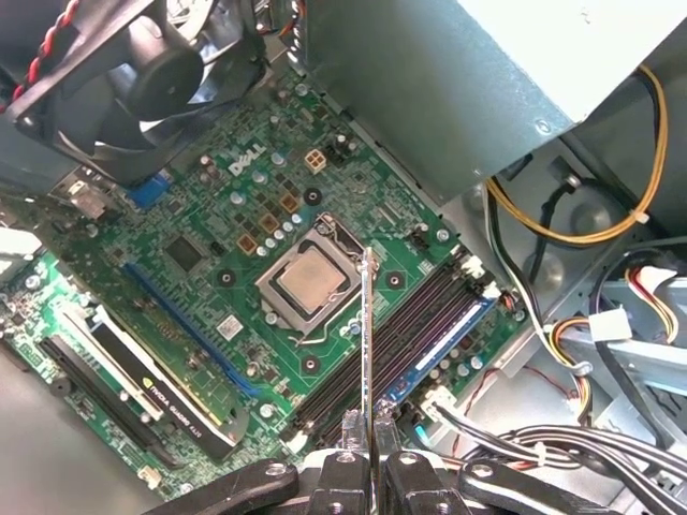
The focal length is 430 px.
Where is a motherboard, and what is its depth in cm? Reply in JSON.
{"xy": [187, 310], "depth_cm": 26.5}
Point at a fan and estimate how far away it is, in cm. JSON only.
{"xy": [132, 91], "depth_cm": 16.1}
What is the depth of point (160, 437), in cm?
25.8
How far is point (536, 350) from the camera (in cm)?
28.7
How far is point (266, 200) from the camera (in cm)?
27.2
